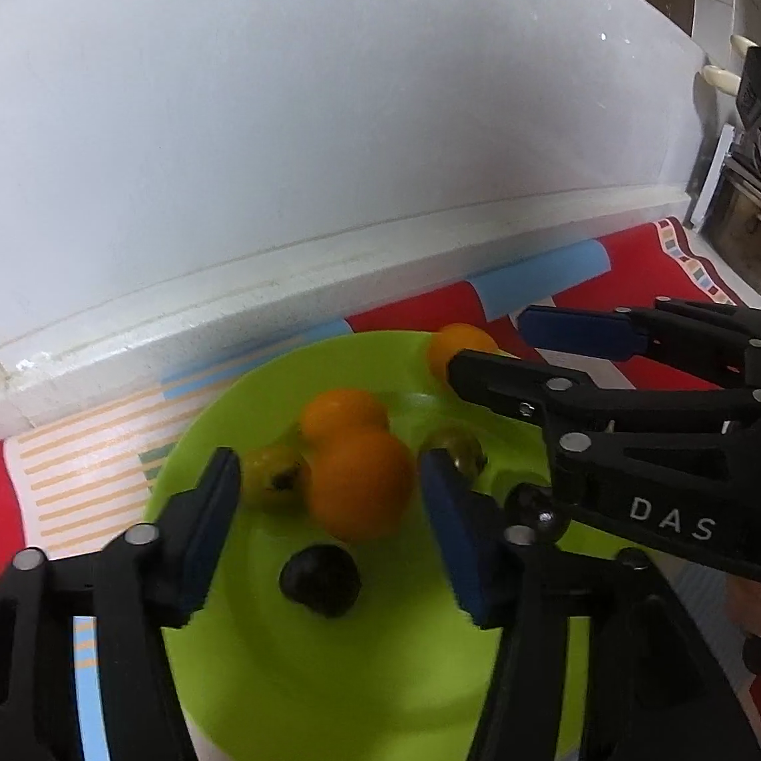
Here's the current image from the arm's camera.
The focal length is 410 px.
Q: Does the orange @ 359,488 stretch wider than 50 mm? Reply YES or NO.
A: NO
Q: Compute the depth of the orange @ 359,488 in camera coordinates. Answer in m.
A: 0.135 m
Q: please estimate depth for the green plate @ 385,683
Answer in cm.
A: 11.4 cm
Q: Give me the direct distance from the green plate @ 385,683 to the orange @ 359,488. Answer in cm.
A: 7.9 cm
